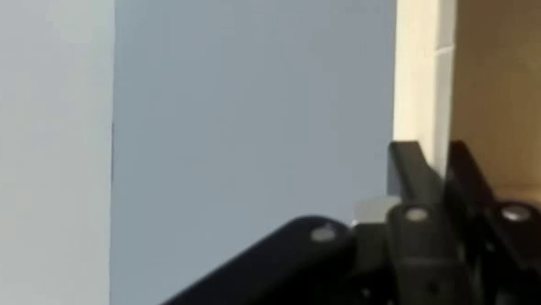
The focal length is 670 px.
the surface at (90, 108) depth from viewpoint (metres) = 1.5
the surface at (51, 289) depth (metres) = 1.3
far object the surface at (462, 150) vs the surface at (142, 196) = surface at (142, 196)
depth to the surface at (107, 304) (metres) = 1.3
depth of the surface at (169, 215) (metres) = 1.1
